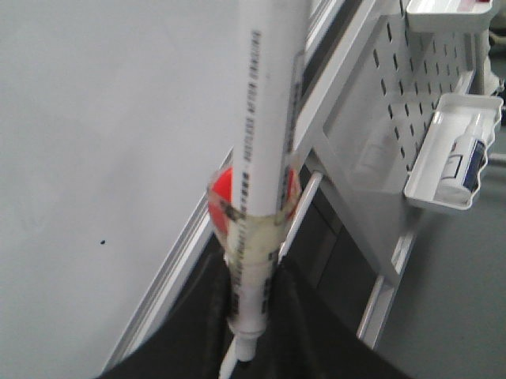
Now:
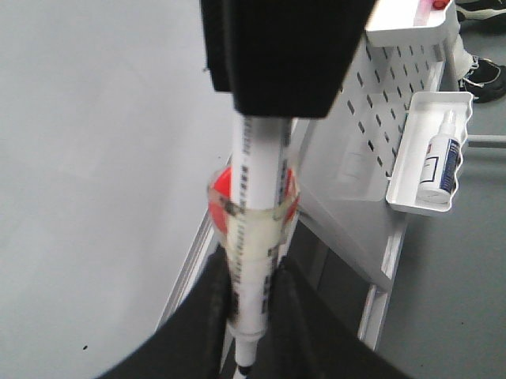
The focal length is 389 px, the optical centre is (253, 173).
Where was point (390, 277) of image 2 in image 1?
[398, 272]
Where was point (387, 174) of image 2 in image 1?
[408, 168]
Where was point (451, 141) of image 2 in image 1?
[477, 142]
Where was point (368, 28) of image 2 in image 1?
[409, 11]
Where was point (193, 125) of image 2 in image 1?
[239, 49]
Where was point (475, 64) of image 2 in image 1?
[501, 86]
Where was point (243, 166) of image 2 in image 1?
moved
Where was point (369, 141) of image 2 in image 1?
[396, 128]
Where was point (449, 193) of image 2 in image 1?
[470, 191]
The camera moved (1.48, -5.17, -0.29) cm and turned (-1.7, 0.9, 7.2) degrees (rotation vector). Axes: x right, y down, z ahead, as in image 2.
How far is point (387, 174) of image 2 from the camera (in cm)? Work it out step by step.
In image 1: (408, 168)
Lens distortion: small
Without the rotation = (408, 168) rotated by (1.7, -0.9, -7.2) degrees = (399, 138)
Shift in y = 138 - 174 = -36 px
Pixels from centre = 138 - 173 = -35 px
Depth = (focal length * move down - pixels from centre * move ahead) / shift = (389 * (-5.17) - (-35) * (-0.29)) / (-36) = (-2011.13 - 10.15) / (-36) = -2021.28 / (-36) = 56.1 cm
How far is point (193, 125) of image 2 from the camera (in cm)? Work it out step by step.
In image 1: (239, 49)
Lens distortion: small
Without the rotation = (239, 49) rotated by (1.7, -0.9, -7.2) degrees = (216, 39)
Shift in y = 39 - 125 = -86 px
Pixels from centre = 39 - 173 = -134 px
Depth = (focal length * move down - pixels from centre * move ahead) / shift = (389 * (-5.17) - (-134) * (-0.29)) / (-86) = (-2011.13 - 38.86) / (-86) = -2049.99 / (-86) = 23.8 cm
